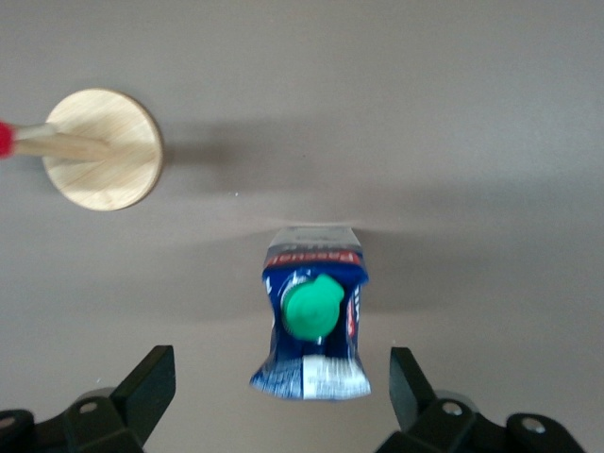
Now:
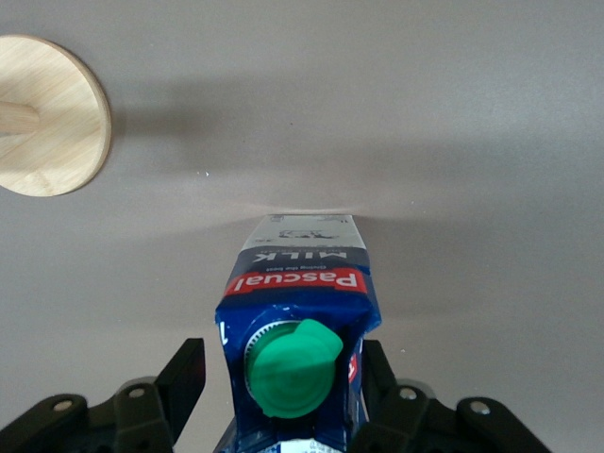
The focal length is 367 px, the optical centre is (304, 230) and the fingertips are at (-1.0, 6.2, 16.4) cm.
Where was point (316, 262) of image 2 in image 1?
[326, 249]
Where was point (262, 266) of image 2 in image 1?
[289, 252]
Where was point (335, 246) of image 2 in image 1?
[338, 243]
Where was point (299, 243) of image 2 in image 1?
[312, 242]
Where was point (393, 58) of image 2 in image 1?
[383, 107]
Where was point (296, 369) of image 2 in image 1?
[315, 306]
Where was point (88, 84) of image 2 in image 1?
[148, 124]
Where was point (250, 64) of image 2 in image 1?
[273, 111]
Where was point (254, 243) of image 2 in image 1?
[279, 242]
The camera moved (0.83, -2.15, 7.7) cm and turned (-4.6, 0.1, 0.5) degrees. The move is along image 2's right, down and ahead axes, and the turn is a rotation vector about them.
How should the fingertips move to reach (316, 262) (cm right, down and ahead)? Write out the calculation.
In image 1: (326, 249)
Lens distortion: small
Without the rotation = (326, 249) rotated by (4.6, -0.1, -0.5) degrees = (325, 219)
Disparity in y = 219 - 262 = -43 px
Pixels from centre = 219 - 230 = -11 px
Depth = (focal length · move down - pixels from centre · move ahead) / disparity = (367 · (-2.15) - (-11) · 7.7) / (-43) = (-789.05 - (-84.7)) / (-43) = -704.35 / (-43) = 16.4 cm
Right of the camera = (x - centre x) · depth / focal length = (316 - 304) · 16.4 / 367 = 0.5 cm
Down from the camera = (y - centre y) · depth / focal length = (262 - 230) · 16.4 / 367 = 1.4 cm
Offset = (right, down, depth) - fingertips = (0.5, 1.4, 16.4) - (-1.0, 6.2, 16.4) = (1.5, -4.8, 0.0) cm
Would the fingertips close on that exact spot? no
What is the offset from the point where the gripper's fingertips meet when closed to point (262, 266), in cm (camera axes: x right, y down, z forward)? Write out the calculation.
In image 1: (289, 252)
Lens distortion: small
Without the rotation = (289, 252) rotated by (4.6, -0.1, -0.5) degrees = (288, 223)
Disparity in y = 223 - 266 = -43 px
Pixels from centre = 223 - 230 = -7 px
Depth = (focal length · move down - pixels from centre · move ahead) / disparity = (367 · (-2.15) - (-7) · 7.7) / (-43) = (-789.05 - (-53.9)) / (-43) = -735.15 / (-43) = 17.1 cm
Right of the camera = (x - centre x) · depth / focal length = (262 - 304) · 17.1 / 367 = -2.0 cm
Down from the camera = (y - centre y) · depth / focal length = (266 - 230) · 17.1 / 367 = 1.7 cm
Offset = (right, down, depth) - fingertips = (-2.0, 1.7, 17.1) - (-1.0, 6.2, 16.4) = (-1.0, -4.5, 0.7) cm
Would the fingertips close on that exact spot? no
